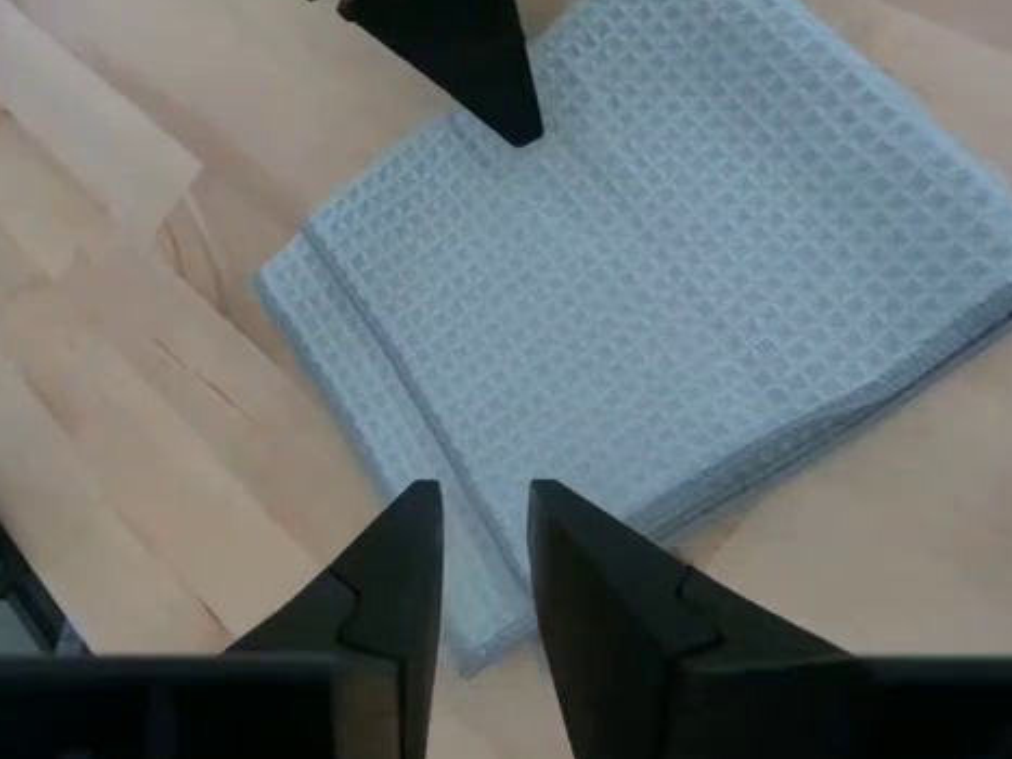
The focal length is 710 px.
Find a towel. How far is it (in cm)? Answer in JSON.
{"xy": [672, 274], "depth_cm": 23.8}
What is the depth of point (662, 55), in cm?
25.2
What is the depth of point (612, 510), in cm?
23.3
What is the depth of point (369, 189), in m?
0.28
